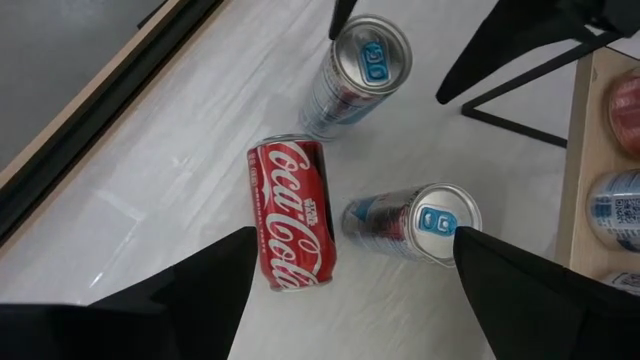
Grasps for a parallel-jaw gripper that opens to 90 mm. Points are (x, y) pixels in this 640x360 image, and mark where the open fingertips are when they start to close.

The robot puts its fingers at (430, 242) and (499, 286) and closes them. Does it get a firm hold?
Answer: No

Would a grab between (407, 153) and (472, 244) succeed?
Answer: Yes

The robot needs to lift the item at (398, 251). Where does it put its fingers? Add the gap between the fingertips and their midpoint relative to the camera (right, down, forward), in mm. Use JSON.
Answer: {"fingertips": [[386, 172], [439, 274]], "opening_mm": 82, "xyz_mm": [64, 29, 228]}

